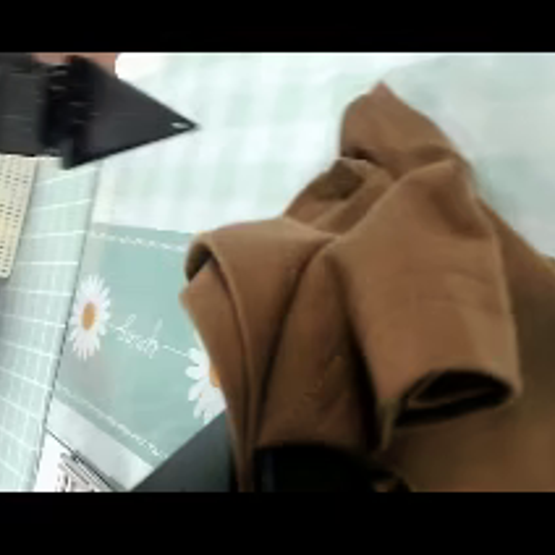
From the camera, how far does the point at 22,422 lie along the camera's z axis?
2.974ft

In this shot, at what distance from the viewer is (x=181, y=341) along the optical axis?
0.64 metres

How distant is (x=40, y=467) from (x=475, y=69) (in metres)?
0.75

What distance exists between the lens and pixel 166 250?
698mm

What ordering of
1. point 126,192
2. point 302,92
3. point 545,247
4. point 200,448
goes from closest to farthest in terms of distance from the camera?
point 200,448 → point 545,247 → point 302,92 → point 126,192

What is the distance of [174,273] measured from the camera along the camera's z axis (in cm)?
67.7

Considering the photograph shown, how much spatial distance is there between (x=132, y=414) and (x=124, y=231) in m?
0.24

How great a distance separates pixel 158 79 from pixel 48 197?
317mm

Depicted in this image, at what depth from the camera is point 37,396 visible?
88.1 cm

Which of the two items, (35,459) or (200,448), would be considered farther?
(35,459)

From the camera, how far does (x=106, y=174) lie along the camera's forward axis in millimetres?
842

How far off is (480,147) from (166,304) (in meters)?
0.39

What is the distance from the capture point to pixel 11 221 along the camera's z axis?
1024 mm

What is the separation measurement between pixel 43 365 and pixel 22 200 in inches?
12.49

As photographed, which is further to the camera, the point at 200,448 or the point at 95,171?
the point at 95,171

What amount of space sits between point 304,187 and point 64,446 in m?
0.50

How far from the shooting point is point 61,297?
0.88 m

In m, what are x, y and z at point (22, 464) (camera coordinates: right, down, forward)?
(-0.388, 0.285, 0.884)

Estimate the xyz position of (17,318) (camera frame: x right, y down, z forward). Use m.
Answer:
(-0.438, 0.068, 0.987)

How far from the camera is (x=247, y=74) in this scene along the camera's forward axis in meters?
0.64

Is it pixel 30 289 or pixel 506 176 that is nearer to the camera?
pixel 506 176

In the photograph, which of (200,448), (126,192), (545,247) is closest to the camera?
(200,448)

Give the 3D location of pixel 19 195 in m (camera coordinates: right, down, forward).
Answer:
(-0.447, -0.143, 1.026)
